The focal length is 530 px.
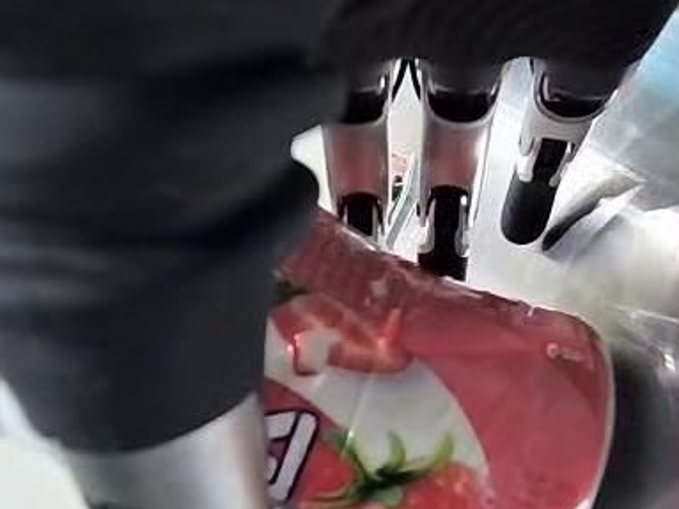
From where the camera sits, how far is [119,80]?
4.8 cm

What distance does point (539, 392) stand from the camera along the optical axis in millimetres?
93

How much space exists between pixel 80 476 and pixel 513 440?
68 mm

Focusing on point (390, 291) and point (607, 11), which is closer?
point (607, 11)

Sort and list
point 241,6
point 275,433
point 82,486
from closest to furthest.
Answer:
point 241,6
point 82,486
point 275,433

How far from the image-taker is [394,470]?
93mm

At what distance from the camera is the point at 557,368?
0.095 metres

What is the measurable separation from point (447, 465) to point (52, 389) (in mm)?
64

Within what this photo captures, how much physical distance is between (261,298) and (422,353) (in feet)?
0.129

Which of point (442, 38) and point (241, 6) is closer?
point (241, 6)

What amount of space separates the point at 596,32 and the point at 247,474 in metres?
0.081

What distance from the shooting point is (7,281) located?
0.055 metres

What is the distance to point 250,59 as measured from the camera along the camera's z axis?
0.174 ft

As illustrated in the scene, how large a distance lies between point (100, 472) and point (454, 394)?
0.187 ft

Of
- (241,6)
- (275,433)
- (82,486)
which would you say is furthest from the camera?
(275,433)

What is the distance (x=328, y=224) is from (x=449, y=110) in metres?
0.051

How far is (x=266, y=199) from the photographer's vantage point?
6.1cm

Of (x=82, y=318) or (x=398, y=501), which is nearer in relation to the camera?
(x=82, y=318)

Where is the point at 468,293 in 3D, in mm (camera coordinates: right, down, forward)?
(26, 8, 106)

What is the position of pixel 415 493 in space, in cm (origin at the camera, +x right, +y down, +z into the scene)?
(1.4, 4.3, 9.2)

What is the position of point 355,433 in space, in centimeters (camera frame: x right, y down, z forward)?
(0.3, 3.2, 9.3)

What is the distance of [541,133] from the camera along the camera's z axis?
145 mm

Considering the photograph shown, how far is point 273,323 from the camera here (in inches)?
3.74
